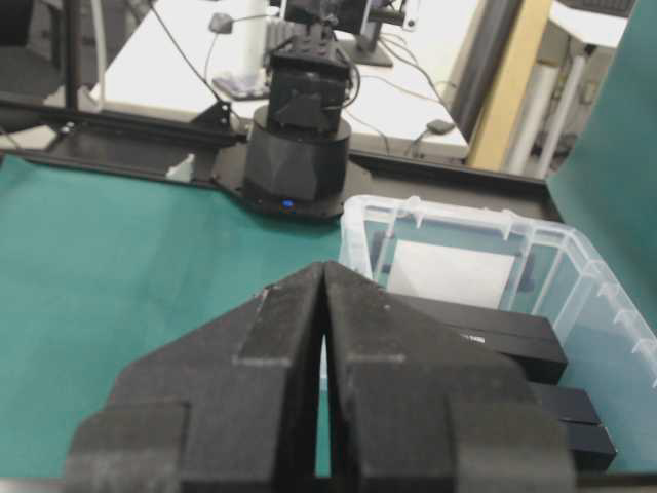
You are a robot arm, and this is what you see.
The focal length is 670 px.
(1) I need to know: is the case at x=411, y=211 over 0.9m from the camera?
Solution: no
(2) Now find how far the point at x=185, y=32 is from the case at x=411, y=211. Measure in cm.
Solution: It comes to 100.7cm.
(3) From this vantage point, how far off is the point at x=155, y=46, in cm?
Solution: Its depth is about 124.1cm.
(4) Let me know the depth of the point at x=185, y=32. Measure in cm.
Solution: Looks like 133.1cm.
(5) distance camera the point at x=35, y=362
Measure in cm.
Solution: The camera is 51.5cm from the point at x=35, y=362.
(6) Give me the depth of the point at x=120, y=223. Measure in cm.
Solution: It's roughly 69.5cm from the lens.
